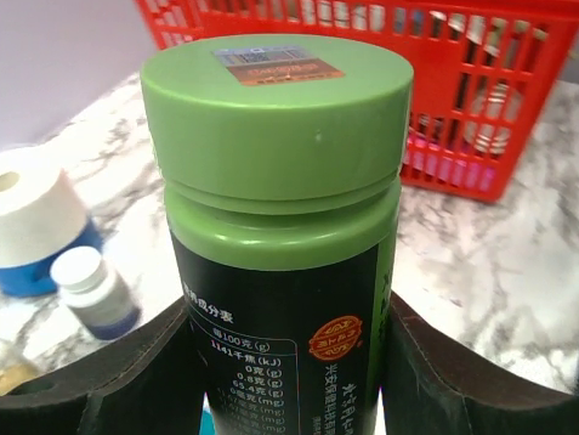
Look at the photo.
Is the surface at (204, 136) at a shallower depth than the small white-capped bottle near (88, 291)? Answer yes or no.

yes

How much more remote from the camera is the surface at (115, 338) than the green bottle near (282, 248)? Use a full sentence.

With the green bottle near (282, 248) set to zero depth, the surface at (115, 338) sits at 355 mm.

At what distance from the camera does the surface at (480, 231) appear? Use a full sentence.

The surface at (480, 231) sits 481 mm from the camera.

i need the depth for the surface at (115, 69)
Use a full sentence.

The camera sees the surface at (115, 69) at a depth of 773 mm.

